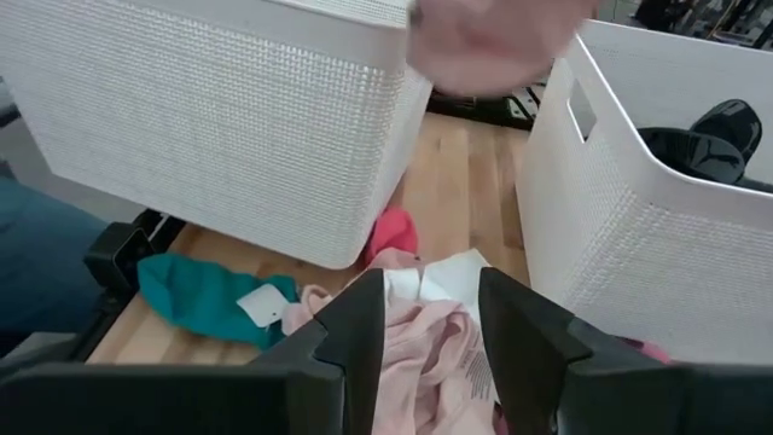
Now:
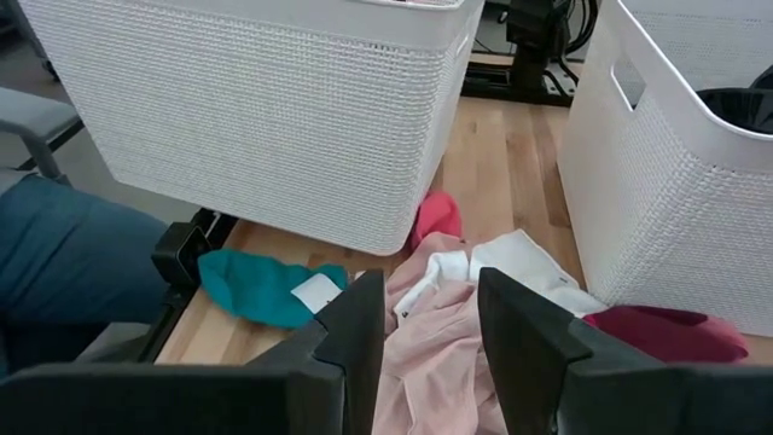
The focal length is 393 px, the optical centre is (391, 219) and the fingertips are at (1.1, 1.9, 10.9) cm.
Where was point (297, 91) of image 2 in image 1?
[252, 97]
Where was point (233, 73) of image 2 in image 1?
[185, 72]
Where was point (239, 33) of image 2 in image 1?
[193, 32]
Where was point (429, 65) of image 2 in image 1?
[387, 84]
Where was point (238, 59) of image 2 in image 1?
[191, 59]
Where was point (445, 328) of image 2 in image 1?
[389, 349]
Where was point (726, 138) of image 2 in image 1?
[662, 178]
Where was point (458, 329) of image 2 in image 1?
[401, 350]
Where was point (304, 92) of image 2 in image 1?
[260, 99]
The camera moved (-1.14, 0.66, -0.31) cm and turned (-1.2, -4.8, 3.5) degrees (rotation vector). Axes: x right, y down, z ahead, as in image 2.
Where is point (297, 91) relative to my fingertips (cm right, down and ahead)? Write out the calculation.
Match in image 1: (252, 97)
Lens distortion: small
Corrected for the turn = (252, 97) rotated by (1.2, 4.8, -3.5) degrees = (280, 99)
Shift in x = 280 - 297 = -17 px
Pixels from centre = 280 - 391 = -111 px
Depth = (focal length * move right - pixels from centre * move ahead) / shift = (393 * (-1.14) - (-111) * (-0.31)) / (-17) = (-448.02 - 34.41) / (-17) = -482.43 / (-17) = 28.4 cm
Right of the camera = (x - centre x) * depth / focal length = (297 - 391) * 28.4 / 393 = -6.8 cm
Down from the camera = (y - centre y) * depth / focal length = (91 - 219) * 28.4 / 393 = -9.2 cm
Offset = (right, down, depth) - fingertips = (-6.8, -9.2, 28.4) - (1.1, 1.9, 10.9) = (-7.9, -11.1, 17.5) cm
Between the fingers? no
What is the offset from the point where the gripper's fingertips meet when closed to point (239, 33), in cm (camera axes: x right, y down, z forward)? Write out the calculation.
Match in image 1: (193, 32)
Lens distortion: small
Corrected for the turn = (193, 32) rotated by (1.2, 4.8, -3.5) degrees = (220, 40)
Shift in x = 220 - 239 = -19 px
Pixels from centre = 220 - 391 = -171 px
Depth = (focal length * move right - pixels from centre * move ahead) / shift = (393 * (-1.14) - (-171) * (-0.31)) / (-19) = (-448.02 - 53.01) / (-19) = -501.03 / (-19) = 26.4 cm
Right of the camera = (x - centre x) * depth / focal length = (239 - 391) * 26.4 / 393 = -10.2 cm
Down from the camera = (y - centre y) * depth / focal length = (33 - 219) * 26.4 / 393 = -12.5 cm
Offset = (right, down, depth) - fingertips = (-10.2, -12.5, 26.4) - (1.1, 1.9, 10.9) = (-11.3, -14.4, 15.5) cm
Between the fingers? no
